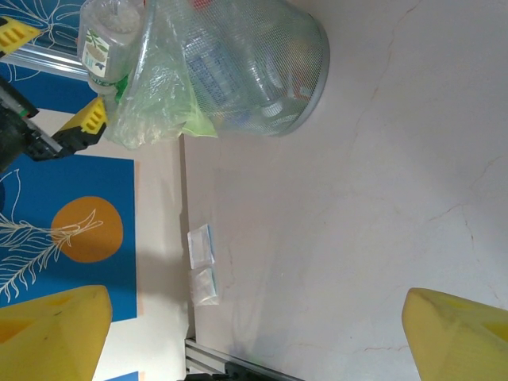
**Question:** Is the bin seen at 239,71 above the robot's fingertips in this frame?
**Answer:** yes

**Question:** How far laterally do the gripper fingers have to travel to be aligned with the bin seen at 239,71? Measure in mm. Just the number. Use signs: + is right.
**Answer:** -21

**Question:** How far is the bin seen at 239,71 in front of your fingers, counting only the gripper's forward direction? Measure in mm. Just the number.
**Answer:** 351

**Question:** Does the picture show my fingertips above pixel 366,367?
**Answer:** yes

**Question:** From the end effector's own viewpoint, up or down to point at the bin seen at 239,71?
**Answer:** up

